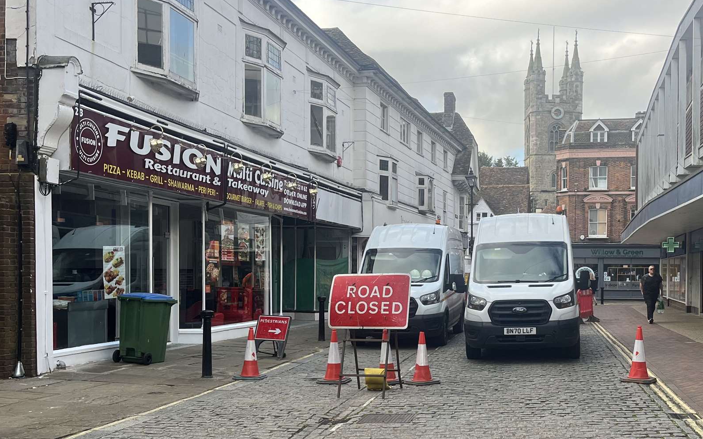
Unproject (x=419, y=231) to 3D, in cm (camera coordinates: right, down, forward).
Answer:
(159, 29, 1697)

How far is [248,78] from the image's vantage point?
58.4ft

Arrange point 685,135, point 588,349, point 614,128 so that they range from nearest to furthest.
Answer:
point 588,349
point 685,135
point 614,128

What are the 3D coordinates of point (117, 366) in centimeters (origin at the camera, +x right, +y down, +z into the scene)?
(-378, 237, 1171)

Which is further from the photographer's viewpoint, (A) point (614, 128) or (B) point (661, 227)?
(A) point (614, 128)

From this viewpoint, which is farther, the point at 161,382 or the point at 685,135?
the point at 685,135

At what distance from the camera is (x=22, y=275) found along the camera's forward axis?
10.3 meters

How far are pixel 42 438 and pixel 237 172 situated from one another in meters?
9.68

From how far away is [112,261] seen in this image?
12.6 metres

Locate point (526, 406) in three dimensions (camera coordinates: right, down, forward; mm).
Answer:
(2035, 2173, 8429)

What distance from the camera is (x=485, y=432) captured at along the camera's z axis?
23.3ft

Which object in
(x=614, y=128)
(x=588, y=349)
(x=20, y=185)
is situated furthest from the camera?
(x=614, y=128)

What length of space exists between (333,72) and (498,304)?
44.3ft

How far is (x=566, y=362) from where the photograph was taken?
1268cm

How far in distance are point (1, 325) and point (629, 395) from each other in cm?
851

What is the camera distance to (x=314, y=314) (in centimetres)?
2270

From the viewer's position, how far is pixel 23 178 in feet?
33.9

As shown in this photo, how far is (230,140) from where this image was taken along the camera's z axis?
1649 cm

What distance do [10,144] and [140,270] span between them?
12.7ft

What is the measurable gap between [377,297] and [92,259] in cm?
532

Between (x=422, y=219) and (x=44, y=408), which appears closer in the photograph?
(x=44, y=408)

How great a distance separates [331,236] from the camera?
24.7 m

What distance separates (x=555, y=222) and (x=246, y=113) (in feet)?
25.7
